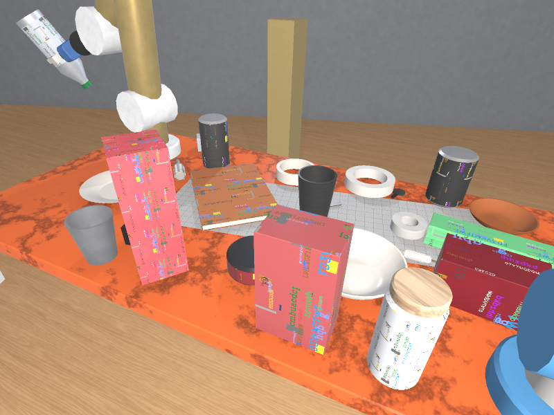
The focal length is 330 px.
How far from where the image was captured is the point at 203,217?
0.62 meters

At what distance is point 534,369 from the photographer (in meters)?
0.30

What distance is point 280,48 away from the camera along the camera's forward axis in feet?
5.57

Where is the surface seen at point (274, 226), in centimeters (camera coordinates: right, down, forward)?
(-0.3, 2.0, 35.7)

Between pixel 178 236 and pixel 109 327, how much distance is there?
1.19 meters

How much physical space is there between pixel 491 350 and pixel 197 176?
616 mm

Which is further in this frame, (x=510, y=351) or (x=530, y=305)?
(x=510, y=351)

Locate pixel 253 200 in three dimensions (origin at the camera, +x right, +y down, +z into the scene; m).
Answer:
(-0.047, -0.013, 0.675)

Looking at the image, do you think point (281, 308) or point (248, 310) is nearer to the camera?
point (281, 308)

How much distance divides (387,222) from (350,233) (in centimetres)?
32.1

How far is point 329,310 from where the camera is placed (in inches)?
14.24

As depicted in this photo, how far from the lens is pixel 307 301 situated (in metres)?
0.37

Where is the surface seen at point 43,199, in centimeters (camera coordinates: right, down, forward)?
(-48.1, -1.6, 68.6)

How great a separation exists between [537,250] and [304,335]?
399mm

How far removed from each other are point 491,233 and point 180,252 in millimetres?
504

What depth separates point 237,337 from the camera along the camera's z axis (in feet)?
1.39

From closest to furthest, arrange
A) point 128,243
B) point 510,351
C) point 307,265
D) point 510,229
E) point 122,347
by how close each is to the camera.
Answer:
1. point 307,265
2. point 510,351
3. point 128,243
4. point 510,229
5. point 122,347

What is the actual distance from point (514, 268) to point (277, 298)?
31.4 centimetres

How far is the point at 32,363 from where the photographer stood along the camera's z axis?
127.6 centimetres

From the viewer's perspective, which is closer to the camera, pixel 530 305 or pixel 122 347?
pixel 530 305

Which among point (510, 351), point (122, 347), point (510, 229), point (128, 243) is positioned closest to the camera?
point (510, 351)

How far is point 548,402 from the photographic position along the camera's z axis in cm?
32.7

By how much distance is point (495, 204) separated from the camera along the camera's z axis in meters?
0.68
